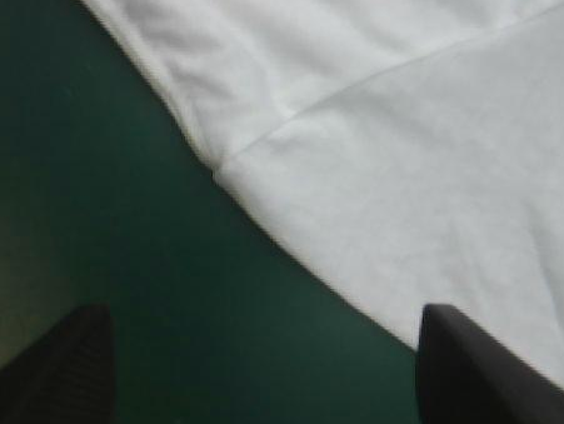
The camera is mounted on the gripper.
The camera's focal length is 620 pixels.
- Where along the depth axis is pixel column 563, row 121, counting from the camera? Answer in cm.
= 25.1
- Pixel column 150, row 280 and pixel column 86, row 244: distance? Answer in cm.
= 2.8
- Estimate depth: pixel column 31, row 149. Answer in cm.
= 23.1
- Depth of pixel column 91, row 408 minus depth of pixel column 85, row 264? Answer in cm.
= -12.7
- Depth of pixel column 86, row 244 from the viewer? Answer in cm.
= 23.3
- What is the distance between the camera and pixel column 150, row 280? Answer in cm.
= 23.7
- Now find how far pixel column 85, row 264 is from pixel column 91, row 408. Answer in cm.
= 13.5
